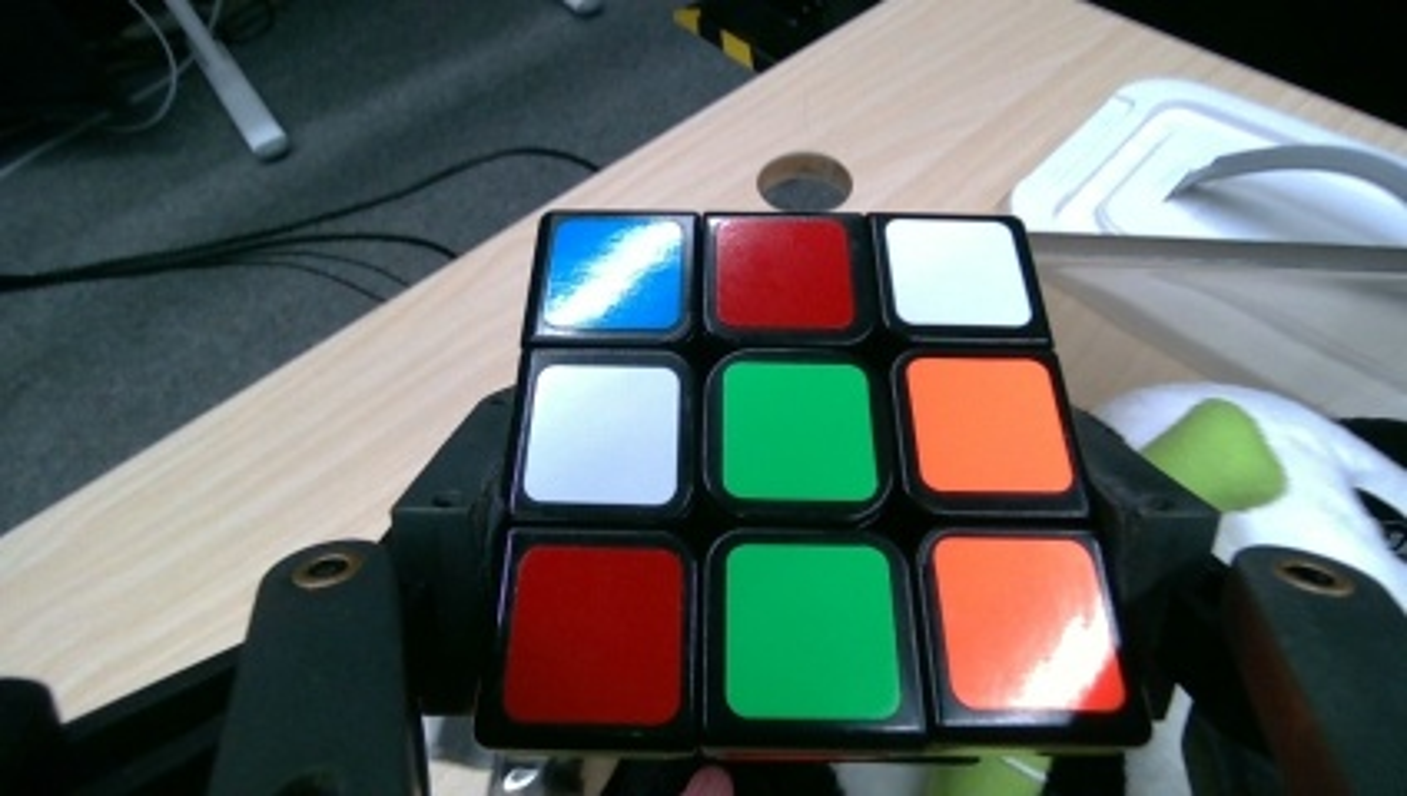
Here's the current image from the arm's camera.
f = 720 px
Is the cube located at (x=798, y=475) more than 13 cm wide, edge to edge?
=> No
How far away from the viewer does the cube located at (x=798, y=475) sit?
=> It's 7.5 cm away.
